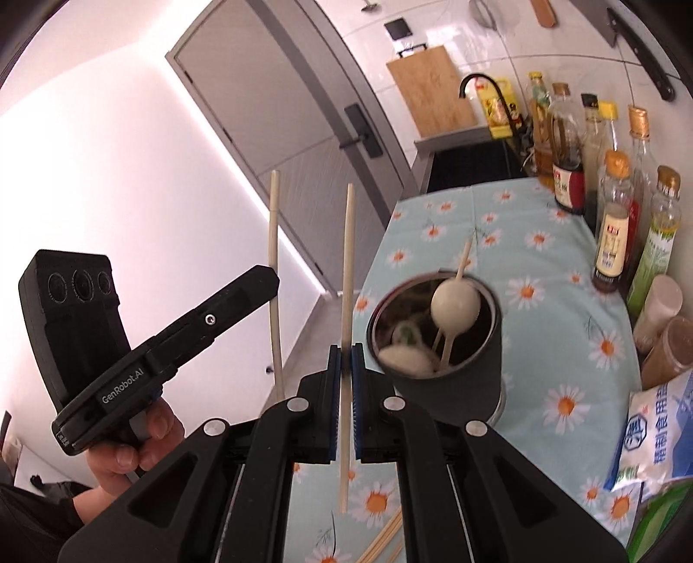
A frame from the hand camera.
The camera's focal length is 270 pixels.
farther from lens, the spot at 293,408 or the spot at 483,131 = the spot at 483,131
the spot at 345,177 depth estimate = 51 in
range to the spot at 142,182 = 39 in
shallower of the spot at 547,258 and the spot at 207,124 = the spot at 547,258
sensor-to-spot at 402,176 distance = 46 in
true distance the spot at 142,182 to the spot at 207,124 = 22 in
